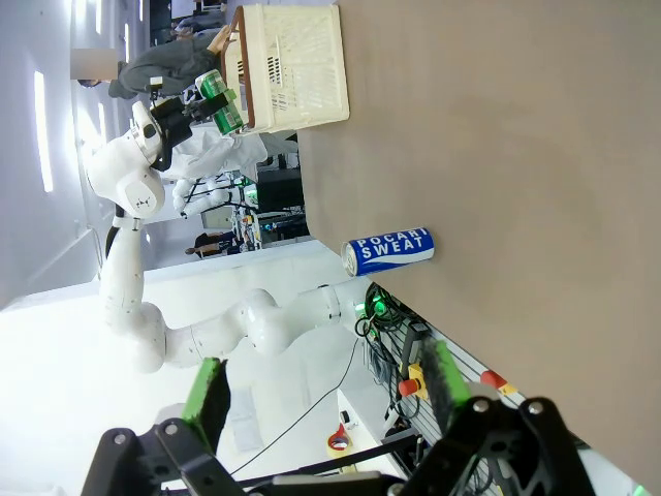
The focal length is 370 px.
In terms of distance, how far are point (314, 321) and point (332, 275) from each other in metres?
1.160

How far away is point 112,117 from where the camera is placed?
4276 mm

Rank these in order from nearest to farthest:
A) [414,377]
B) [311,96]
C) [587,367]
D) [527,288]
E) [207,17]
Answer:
[587,367]
[527,288]
[311,96]
[414,377]
[207,17]

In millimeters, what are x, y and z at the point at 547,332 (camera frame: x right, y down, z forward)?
(239, 84, 353)

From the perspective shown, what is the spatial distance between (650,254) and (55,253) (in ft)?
11.004

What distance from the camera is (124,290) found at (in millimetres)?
727

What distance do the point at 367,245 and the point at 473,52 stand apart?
0.291 metres

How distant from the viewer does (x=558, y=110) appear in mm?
285

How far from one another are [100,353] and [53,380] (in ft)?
1.370

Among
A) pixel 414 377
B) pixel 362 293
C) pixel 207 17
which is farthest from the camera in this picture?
pixel 207 17

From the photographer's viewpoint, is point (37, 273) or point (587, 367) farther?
point (37, 273)

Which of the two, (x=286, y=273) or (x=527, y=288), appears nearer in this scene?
(x=527, y=288)

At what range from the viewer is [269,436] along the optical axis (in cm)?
230.2

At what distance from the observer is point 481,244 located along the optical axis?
0.438 m

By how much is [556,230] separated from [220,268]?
1.825 metres

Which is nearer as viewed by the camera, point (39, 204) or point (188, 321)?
point (188, 321)

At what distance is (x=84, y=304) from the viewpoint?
5.515ft

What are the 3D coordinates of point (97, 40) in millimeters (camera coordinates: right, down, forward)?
(-2876, -2663, 3412)

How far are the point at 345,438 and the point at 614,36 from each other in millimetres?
1398

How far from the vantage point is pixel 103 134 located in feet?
12.903

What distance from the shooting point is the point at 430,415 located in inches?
35.75

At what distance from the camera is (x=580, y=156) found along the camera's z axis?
27.5 centimetres

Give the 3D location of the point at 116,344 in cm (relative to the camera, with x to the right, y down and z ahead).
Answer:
(-118.2, 49.3, 178.6)
